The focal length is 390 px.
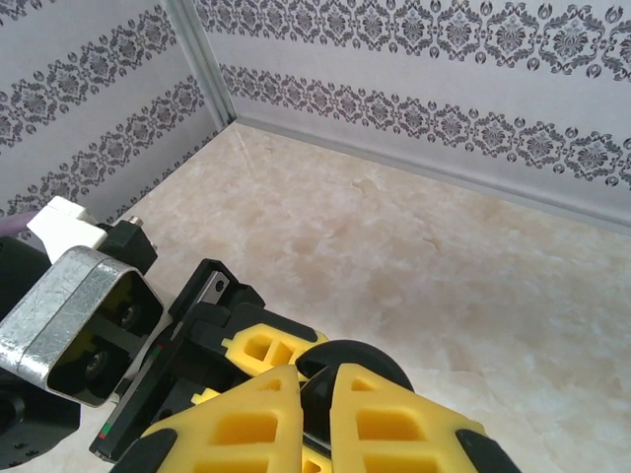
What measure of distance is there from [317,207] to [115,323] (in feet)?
1.62

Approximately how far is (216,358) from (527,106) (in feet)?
1.58

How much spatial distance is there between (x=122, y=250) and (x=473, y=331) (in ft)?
1.30

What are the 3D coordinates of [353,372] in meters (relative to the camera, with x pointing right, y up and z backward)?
(0.008, -0.029, -0.085)

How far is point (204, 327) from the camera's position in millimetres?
173

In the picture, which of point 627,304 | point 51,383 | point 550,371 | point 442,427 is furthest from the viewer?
point 627,304

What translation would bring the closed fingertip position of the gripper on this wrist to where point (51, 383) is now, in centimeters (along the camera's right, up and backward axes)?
(-7.5, -0.5, -1.5)

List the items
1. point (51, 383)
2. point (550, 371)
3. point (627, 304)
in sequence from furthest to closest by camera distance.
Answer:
point (627, 304) > point (550, 371) > point (51, 383)

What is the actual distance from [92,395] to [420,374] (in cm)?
35.4

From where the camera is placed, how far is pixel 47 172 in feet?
2.11

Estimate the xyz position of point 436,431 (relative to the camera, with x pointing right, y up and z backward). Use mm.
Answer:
(20, -31, -63)

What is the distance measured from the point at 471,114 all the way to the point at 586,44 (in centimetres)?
15.0

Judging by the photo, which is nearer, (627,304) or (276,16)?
(627,304)

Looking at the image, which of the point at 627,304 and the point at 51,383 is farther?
the point at 627,304

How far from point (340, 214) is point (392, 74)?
0.22 m

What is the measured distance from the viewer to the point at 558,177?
0.51m

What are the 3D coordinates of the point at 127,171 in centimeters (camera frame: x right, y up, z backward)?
(-36.7, 13.4, -75.4)

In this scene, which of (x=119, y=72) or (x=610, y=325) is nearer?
(x=610, y=325)

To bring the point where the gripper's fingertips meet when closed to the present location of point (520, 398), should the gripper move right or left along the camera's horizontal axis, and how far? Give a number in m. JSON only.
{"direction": "right", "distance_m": 0.201}

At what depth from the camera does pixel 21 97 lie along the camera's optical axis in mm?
579

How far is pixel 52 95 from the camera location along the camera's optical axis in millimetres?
610

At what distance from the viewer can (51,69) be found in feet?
1.96

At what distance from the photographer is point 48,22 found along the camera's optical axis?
574 millimetres

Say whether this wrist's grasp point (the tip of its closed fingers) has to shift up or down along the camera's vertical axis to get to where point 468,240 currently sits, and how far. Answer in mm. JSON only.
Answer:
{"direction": "up", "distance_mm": 35}

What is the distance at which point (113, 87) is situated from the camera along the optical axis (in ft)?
2.22

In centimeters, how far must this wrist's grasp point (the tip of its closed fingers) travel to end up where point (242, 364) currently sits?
7.2

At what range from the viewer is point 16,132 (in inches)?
23.18
